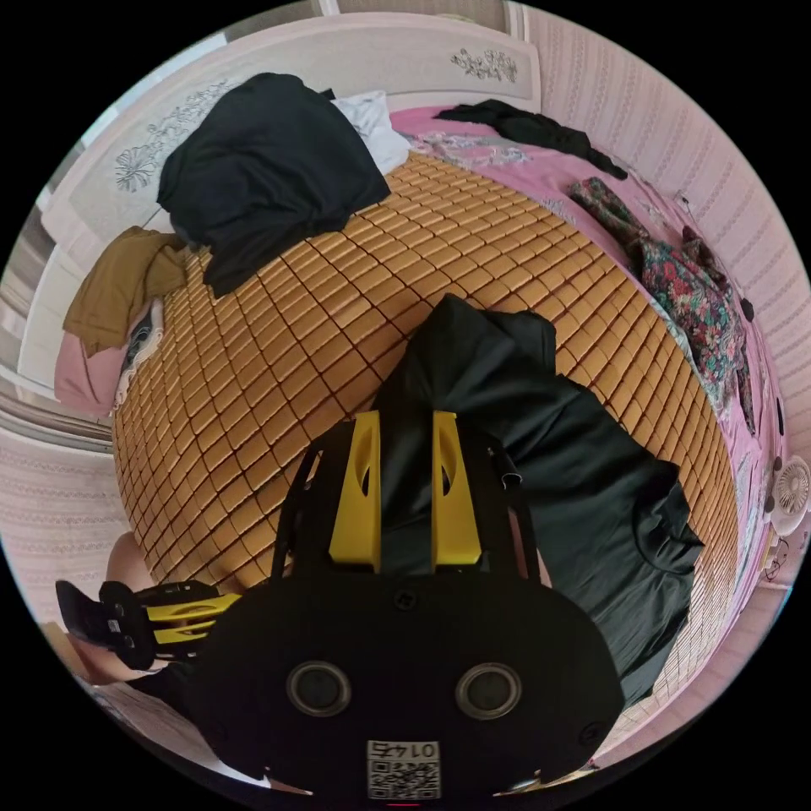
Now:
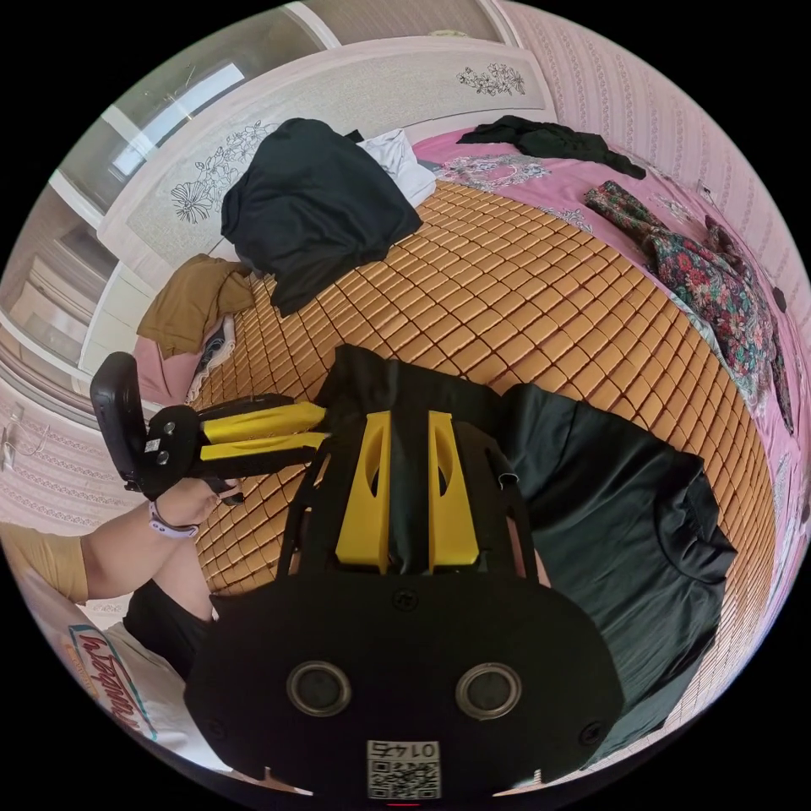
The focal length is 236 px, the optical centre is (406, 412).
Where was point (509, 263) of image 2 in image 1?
[491, 247]
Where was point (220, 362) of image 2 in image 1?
[147, 356]
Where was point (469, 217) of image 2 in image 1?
[444, 192]
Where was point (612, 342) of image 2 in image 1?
[597, 345]
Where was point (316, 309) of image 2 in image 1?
[256, 288]
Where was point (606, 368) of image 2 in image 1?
[592, 373]
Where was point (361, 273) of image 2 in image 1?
[313, 245]
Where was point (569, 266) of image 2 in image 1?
[555, 258]
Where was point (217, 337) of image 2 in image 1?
[144, 325]
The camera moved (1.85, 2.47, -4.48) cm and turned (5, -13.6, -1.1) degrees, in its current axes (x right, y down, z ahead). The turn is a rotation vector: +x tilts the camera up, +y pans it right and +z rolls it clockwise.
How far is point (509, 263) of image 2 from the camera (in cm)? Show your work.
In image 1: (491, 247)
Lens distortion: too large to triangulate
Depth by eye ≈ 25.6 cm
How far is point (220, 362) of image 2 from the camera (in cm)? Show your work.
In image 1: (147, 356)
Lens distortion: too large to triangulate
Depth by eye ≈ 39.2 cm
